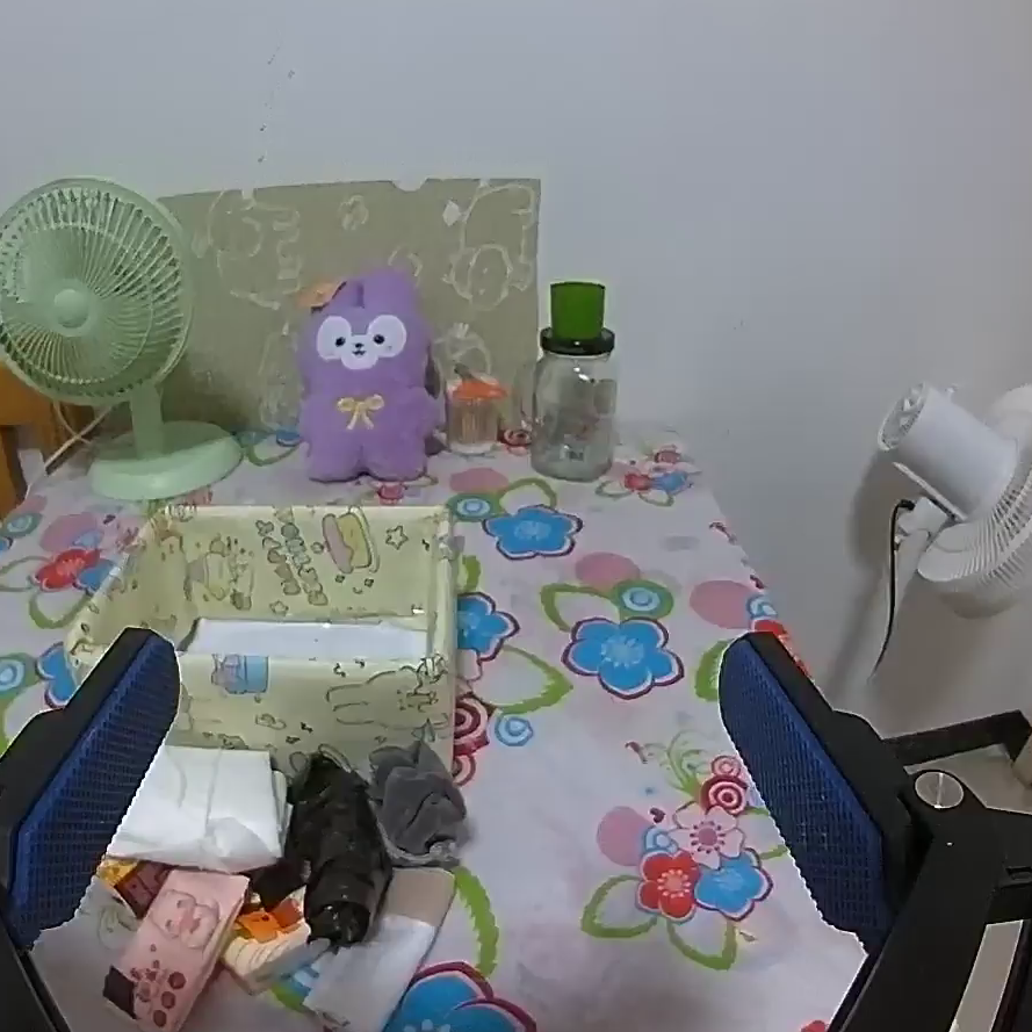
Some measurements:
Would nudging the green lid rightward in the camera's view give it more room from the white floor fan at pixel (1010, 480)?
No
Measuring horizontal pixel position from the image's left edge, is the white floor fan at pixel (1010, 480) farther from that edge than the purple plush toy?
Yes
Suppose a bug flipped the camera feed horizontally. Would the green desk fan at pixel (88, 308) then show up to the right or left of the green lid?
Right
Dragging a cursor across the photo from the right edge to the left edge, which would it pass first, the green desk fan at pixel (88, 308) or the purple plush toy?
The purple plush toy
